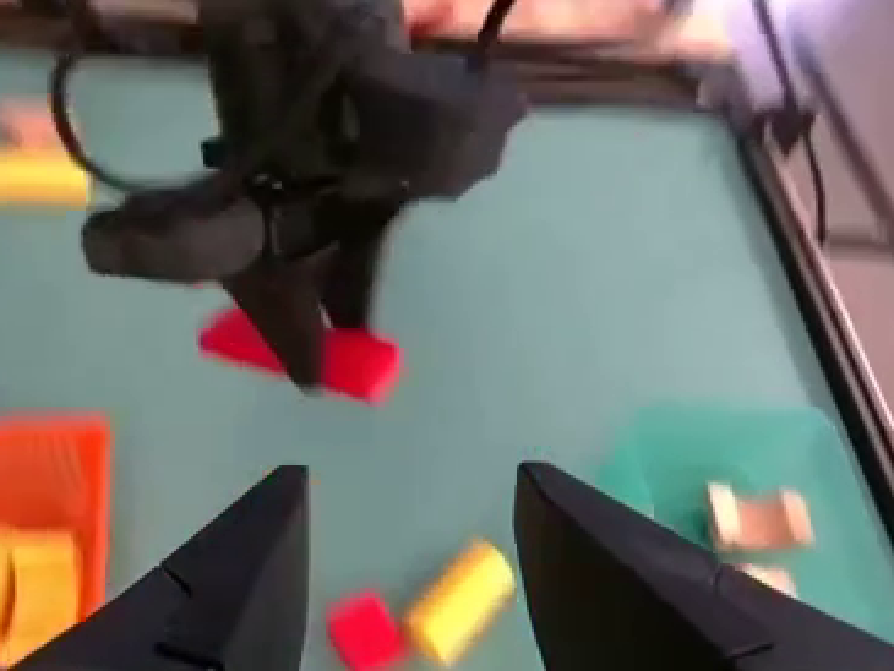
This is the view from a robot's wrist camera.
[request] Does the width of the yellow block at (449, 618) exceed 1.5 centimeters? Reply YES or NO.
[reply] YES.
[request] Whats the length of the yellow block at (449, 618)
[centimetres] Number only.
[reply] 6.6
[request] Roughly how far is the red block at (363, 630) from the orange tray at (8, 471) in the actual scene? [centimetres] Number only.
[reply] 20.3
